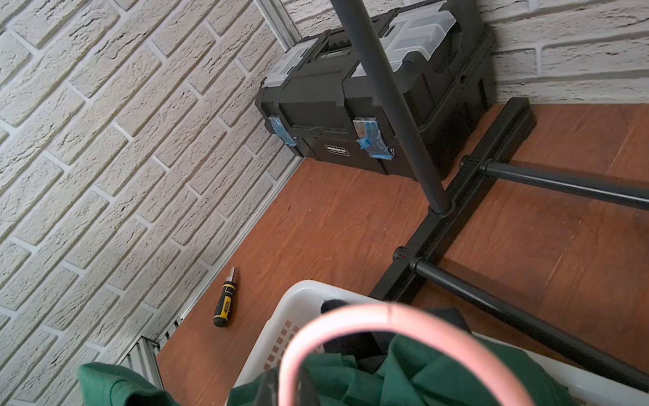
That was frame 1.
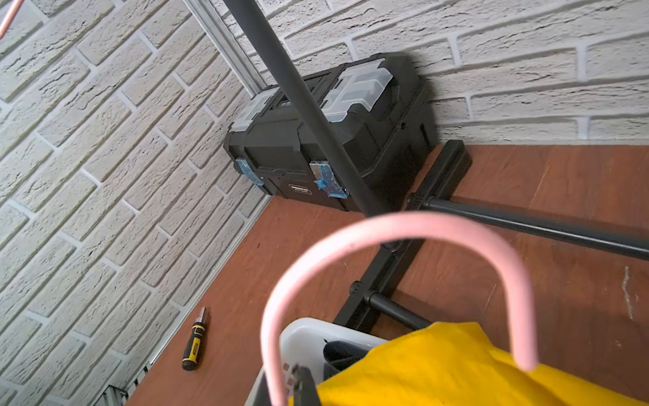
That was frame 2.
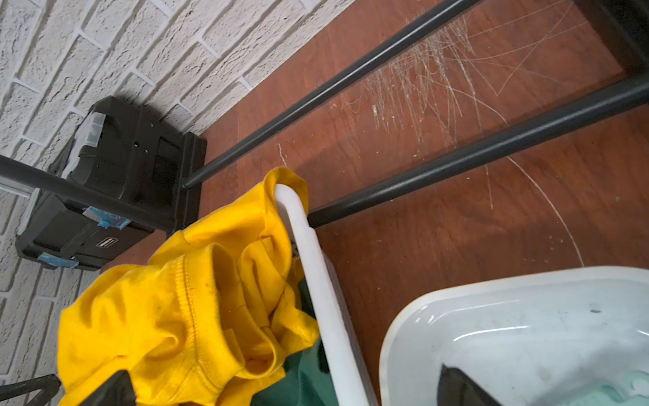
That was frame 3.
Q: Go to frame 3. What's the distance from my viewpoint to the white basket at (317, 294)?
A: The white basket at (317, 294) has a depth from the camera of 200 mm.
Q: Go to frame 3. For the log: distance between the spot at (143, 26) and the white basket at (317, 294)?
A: The spot at (143, 26) and the white basket at (317, 294) sit about 497 mm from each other.
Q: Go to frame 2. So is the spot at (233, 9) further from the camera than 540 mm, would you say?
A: No
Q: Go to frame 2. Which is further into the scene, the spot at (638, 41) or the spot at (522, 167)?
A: Between the spot at (638, 41) and the spot at (522, 167), the object deeper in the scene is the spot at (522, 167).
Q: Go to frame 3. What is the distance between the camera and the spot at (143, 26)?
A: The spot at (143, 26) has a depth from the camera of 462 mm.
